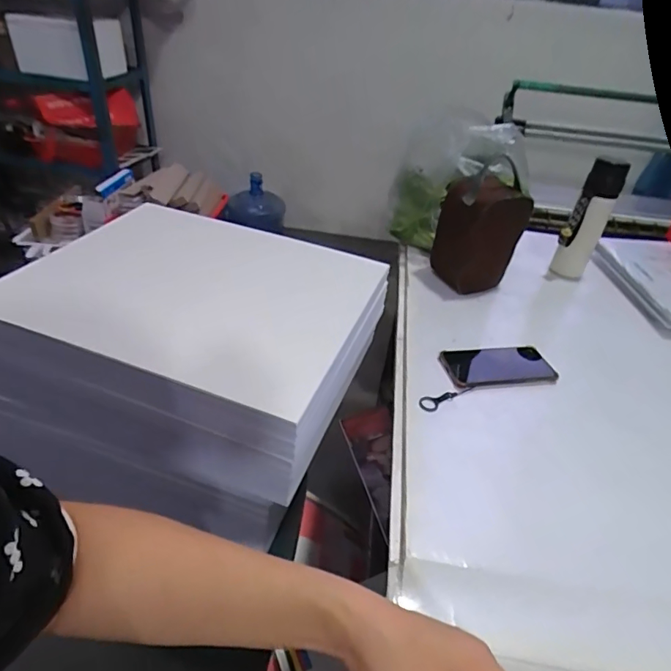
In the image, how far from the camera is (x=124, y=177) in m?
1.638

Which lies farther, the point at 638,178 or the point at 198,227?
the point at 638,178

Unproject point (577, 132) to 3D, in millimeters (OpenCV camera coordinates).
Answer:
(821, -687, 1632)

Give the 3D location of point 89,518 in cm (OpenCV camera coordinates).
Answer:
(-17.0, 12.7, 33.3)

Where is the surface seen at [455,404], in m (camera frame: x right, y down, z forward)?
(0.169, 0.098, 0.679)

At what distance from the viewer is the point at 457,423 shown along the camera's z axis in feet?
2.220

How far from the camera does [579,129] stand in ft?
5.384

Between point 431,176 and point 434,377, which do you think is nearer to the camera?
point 434,377

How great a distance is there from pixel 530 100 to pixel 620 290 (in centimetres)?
94.2

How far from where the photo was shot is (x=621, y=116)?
163.2 centimetres

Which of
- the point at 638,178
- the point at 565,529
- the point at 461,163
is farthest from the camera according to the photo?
the point at 638,178

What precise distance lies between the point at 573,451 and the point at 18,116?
2.256 m

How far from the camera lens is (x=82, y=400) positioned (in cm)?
55.4

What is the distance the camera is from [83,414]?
57.9 cm

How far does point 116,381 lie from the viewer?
19.79 inches

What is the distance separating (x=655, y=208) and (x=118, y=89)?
2.253 meters

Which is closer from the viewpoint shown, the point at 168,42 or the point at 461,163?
the point at 461,163

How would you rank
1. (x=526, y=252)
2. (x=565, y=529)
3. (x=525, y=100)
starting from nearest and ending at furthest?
(x=565, y=529), (x=526, y=252), (x=525, y=100)

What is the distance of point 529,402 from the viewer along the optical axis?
70.4cm

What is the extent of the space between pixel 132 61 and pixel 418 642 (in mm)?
2588

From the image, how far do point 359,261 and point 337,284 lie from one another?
6.5 cm

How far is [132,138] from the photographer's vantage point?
2.244m

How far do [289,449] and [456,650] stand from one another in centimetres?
22.8
